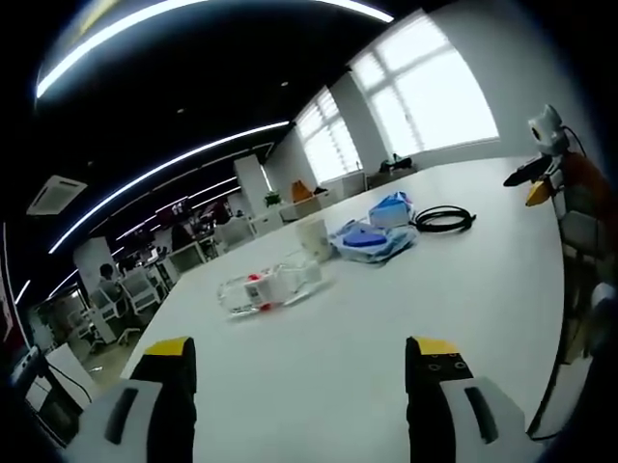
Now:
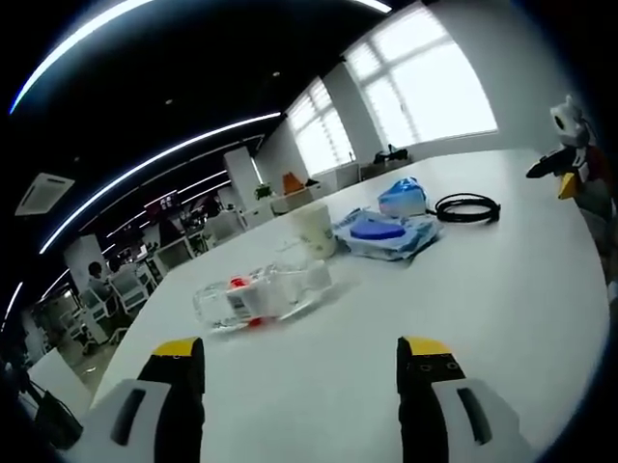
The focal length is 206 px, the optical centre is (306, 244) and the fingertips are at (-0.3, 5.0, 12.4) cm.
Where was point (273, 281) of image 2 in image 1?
[279, 276]
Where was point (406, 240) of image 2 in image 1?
[382, 247]
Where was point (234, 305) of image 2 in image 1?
[250, 294]
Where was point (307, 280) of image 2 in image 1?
[304, 276]
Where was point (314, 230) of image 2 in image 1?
[312, 238]
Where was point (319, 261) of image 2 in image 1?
[313, 262]
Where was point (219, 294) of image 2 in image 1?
[239, 286]
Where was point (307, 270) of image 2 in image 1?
[304, 269]
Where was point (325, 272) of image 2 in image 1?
[318, 271]
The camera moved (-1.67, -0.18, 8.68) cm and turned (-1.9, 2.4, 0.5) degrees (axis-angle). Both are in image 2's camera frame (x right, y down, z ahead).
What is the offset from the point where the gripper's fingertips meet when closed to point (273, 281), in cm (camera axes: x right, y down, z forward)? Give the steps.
In image 1: (279, 276)
Lens distortion: small
Corrected for the turn = (279, 276) rotated by (1.9, -2.4, -0.5) degrees = (271, 269)
Disparity in y = 269 - 281 = -12 px
Pixels from centre = 269 - 244 = 25 px
Depth = (focal length * move down - pixels from centre * move ahead) / disparity = (206 * (-0.18) - 25 * 8.68) / (-12) = (-37.08 - 217) / (-12) = -254.08 / (-12) = 21.2 cm
Right of the camera = (x - centre x) * depth / focal length = (273 - 306) * 21.2 / 206 = -3.4 cm
Down from the camera = (y - centre y) * depth / focal length = (281 - 244) * 21.2 / 206 = 3.8 cm
From the fingertips = (right, down, depth) - fingertips = (-3.4, 3.8, 21.2) - (-0.3, 5.0, 12.4) = (-3.1, -1.2, 8.8) cm
Would closing now pinch that exact spot? no
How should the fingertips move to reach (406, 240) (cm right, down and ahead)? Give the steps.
In image 1: (382, 247)
Lens distortion: too large to triangulate
Depth by eye ≈ 24.6 cm
Right of the camera ≈ 13.1 cm
Down from the camera ≈ -0.5 cm
From the fingertips = (right, down, depth) - fingertips = (13.1, -0.5, 24.6) - (-0.3, 5.0, 12.4) = (13.4, -5.5, 12.2) cm
Would closing now pinch that exact spot? no
